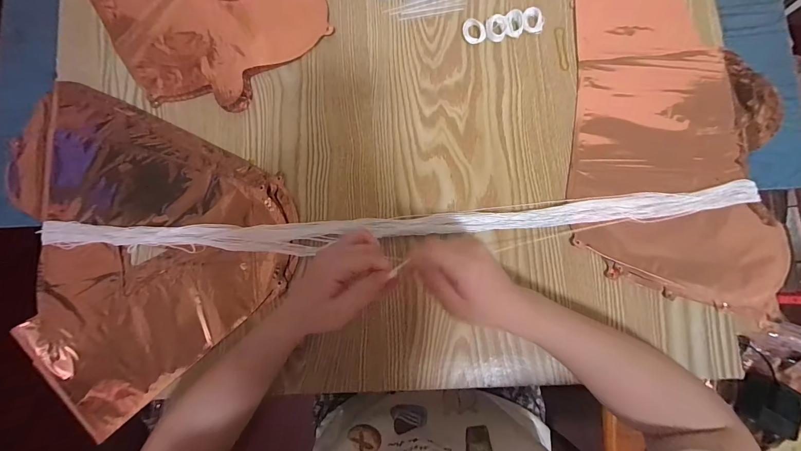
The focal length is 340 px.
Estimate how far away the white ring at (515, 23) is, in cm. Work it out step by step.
Edges: (513, 9), (514, 38)
Actual span ≈ 3.3 cm
Apparent span = √((514 − 513)² + (38 − 9)²) = 29 px
Distance from the camera = focal length × actual span / apparent span = 340 × 3.3 / 29 = 38.7 cm
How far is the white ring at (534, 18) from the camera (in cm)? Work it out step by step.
Edges: (533, 6), (533, 33)
Actual span ≈ 3.1 cm
Apparent span = 33 − 6 = 27 px
Distance from the camera = focal length × actual span / apparent span = 340 × 3.1 / 27 = 39.0 cm
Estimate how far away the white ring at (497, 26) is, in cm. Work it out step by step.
Edges: (495, 14), (495, 42)
Actual span ≈ 3.3 cm
Apparent span = 42 − 14 = 28 px
Distance from the camera = focal length × actual span / apparent span = 340 × 3.3 / 28 = 40.1 cm
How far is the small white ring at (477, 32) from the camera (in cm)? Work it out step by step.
Edges: (474, 18), (474, 44)
Actual span ≈ 3.0 cm
Apparent span = 44 − 18 = 26 px
Distance from the camera = focal length × actual span / apparent span = 340 × 3.0 / 26 = 39.2 cm
